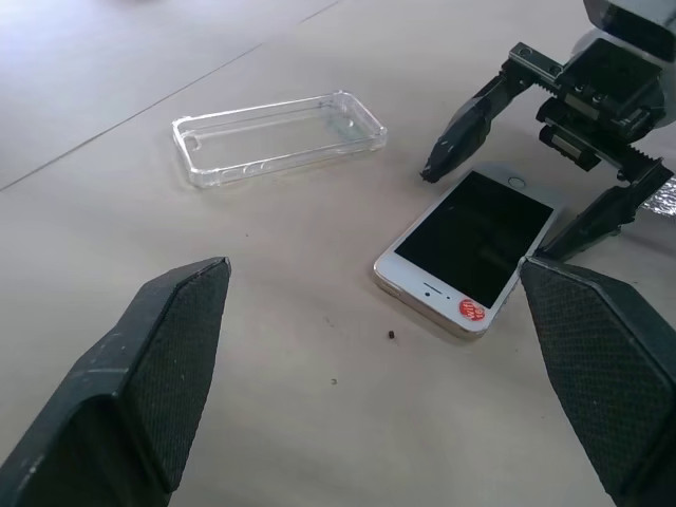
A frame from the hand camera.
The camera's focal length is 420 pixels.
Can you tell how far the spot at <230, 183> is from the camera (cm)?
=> 22.9
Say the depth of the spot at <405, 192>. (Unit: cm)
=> 23.3
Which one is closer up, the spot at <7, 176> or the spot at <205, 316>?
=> spot at <205, 316>
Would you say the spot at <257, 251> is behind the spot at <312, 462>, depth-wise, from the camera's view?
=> Yes
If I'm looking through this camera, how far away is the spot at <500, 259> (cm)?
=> 19.9
